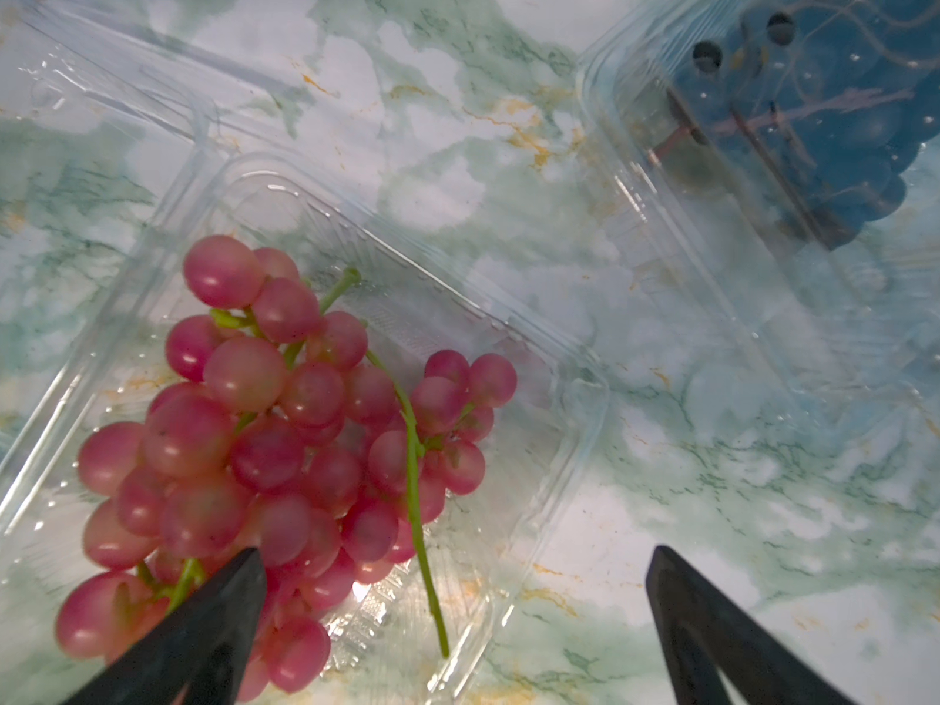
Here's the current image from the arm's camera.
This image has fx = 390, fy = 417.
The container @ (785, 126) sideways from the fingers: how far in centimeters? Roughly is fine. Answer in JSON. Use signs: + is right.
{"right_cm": 12}
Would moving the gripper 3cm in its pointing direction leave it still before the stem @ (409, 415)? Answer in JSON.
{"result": true}
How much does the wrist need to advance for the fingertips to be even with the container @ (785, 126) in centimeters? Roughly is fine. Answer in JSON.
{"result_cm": 9}
